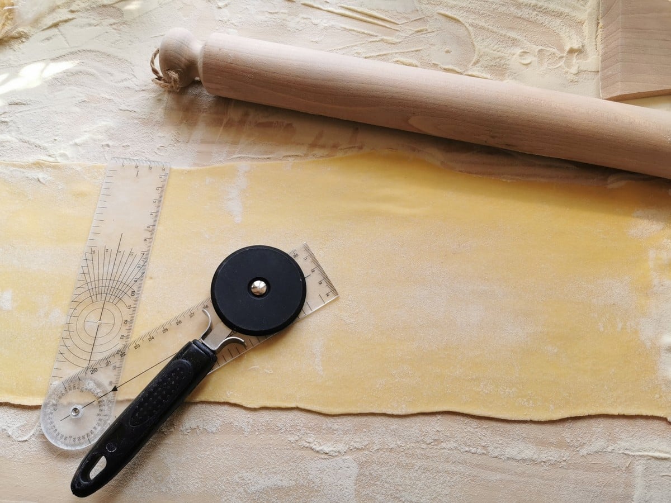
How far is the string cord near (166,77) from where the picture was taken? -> I'd say 47.1 cm.
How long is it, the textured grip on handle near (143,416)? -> Roughly 12.0 cm.
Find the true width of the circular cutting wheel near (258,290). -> It's about 6.2 cm across.
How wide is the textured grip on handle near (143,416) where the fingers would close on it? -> 2.2 cm or so.
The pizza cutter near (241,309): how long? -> Probably 20.6 cm.
